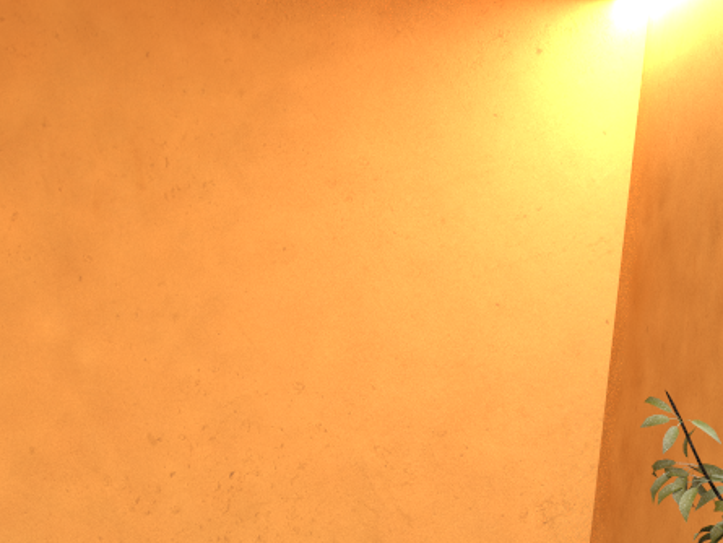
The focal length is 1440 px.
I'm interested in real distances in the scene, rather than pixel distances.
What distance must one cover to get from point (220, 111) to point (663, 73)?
1.66 metres

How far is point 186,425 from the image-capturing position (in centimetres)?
546

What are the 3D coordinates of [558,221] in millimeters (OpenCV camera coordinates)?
(757, -192, 5583)

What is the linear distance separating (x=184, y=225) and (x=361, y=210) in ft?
2.23

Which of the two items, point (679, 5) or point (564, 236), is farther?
point (564, 236)

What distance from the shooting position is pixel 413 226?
5.54 metres

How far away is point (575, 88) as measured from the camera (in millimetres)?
5605

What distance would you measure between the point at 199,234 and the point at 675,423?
6.32 ft

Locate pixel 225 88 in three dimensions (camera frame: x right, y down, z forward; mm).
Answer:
(-524, -702, 5505)

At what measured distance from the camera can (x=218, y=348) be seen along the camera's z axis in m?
5.47

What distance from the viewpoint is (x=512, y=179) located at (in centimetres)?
558

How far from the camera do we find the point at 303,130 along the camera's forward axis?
5.52 meters

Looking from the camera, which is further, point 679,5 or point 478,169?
point 478,169

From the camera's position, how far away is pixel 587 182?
5598 mm

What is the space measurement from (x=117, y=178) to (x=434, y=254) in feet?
4.09

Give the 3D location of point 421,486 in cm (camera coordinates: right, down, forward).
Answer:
(23, 82, 551)

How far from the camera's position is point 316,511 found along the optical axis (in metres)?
5.48

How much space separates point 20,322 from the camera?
5423mm

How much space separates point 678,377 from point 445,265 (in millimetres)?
1173

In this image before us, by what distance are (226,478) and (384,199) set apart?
122 centimetres

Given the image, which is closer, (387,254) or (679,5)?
(679,5)
